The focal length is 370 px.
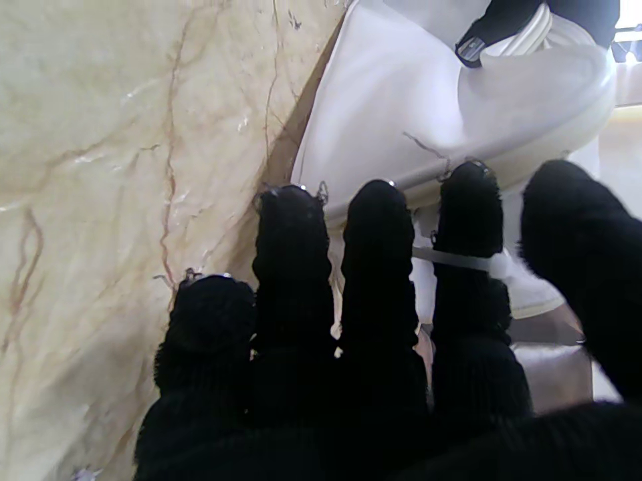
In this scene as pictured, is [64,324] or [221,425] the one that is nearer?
[221,425]

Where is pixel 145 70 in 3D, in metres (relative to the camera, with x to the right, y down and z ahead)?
(-0.061, -0.060, 0.135)

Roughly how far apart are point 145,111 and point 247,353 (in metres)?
0.10

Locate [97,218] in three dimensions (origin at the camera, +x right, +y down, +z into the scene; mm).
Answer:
(-71, -7, 125)

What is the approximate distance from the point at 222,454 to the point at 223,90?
5.80 inches

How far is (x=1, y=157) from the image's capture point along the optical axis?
0.10 metres

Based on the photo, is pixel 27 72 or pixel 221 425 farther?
pixel 27 72

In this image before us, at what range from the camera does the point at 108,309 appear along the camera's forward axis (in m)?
0.13

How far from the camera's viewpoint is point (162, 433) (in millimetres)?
76

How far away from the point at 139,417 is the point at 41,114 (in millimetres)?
107

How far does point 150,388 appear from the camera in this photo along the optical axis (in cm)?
14.6

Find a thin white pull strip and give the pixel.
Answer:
(459, 259)

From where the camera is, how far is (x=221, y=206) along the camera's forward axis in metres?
0.17

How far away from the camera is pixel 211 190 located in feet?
0.54

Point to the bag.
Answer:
(435, 113)

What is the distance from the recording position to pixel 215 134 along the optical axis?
0.542 feet

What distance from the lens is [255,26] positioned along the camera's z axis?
0.18 m

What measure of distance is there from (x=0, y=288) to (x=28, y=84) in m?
0.06
